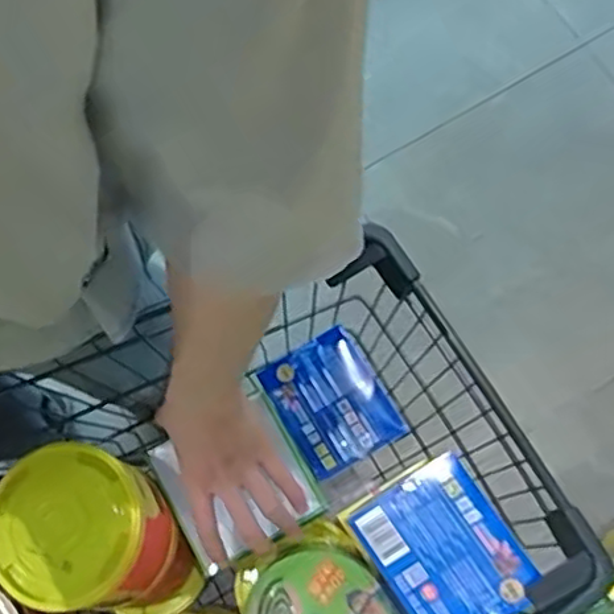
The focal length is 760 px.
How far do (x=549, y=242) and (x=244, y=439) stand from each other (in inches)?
48.93

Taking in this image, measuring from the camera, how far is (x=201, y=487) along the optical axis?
61.8 centimetres

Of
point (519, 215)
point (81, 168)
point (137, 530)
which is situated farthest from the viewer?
point (519, 215)

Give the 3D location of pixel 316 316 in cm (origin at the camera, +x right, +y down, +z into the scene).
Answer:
(0.8, 1.1, 83.3)

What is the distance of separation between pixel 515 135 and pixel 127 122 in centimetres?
161.9

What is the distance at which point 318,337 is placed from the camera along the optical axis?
0.844 meters

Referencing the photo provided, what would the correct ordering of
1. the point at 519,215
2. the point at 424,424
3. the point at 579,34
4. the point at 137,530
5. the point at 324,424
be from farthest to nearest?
1. the point at 579,34
2. the point at 519,215
3. the point at 424,424
4. the point at 324,424
5. the point at 137,530

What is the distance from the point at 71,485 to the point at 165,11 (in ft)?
1.567

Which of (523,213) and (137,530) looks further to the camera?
(523,213)

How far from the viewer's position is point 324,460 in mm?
789

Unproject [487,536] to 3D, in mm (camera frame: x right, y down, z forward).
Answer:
(145, 187, 620)

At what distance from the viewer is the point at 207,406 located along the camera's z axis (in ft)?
1.791

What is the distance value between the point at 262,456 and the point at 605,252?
1273mm

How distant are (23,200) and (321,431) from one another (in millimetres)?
536

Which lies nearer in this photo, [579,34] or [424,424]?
[424,424]

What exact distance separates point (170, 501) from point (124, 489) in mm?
99

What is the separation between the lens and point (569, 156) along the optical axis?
178.7 cm

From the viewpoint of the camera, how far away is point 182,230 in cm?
37.9

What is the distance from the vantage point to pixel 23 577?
601 millimetres

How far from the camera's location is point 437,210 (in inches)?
66.55

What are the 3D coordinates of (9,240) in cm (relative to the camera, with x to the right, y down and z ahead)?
(-13.1, -2.9, 32.2)

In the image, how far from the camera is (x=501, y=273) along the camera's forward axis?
5.459 feet

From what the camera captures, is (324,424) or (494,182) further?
(494,182)
